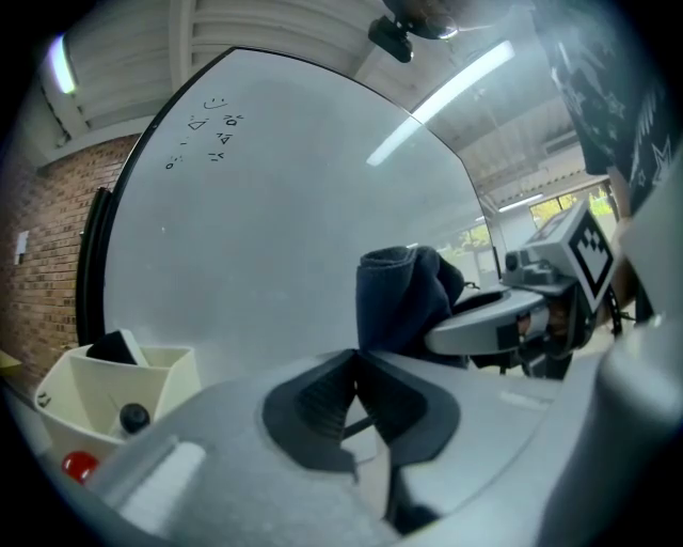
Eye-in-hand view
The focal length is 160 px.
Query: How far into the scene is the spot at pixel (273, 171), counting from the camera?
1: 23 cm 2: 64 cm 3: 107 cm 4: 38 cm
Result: 1
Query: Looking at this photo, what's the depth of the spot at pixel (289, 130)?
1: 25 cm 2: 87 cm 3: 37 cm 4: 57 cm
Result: 1
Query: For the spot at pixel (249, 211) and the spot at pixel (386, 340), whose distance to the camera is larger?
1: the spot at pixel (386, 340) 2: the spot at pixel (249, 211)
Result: 2
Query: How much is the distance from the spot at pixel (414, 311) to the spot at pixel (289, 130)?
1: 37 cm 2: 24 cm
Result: 1
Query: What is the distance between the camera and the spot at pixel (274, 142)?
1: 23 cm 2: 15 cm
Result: 1
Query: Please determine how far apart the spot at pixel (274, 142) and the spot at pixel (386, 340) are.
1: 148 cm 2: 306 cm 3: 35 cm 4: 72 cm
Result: 3
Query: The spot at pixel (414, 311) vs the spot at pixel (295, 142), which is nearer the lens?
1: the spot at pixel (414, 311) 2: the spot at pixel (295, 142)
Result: 1
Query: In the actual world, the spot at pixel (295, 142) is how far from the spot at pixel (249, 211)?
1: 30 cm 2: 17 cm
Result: 2
